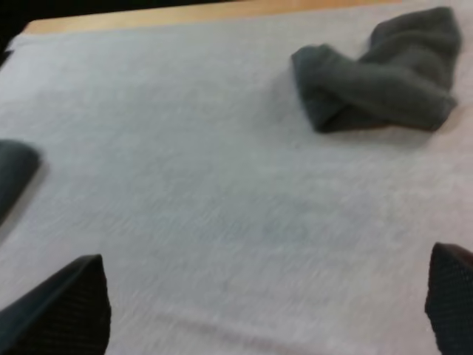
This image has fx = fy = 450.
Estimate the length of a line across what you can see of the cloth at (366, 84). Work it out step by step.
Real size: about 17.3 cm
Endpoints: (302, 99), (454, 64)
Apparent size = sqrt((454 - 302)^2 + (99 - 64)^2) = 156 px
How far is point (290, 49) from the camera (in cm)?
60.6
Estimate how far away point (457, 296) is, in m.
0.09
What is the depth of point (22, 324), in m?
0.07
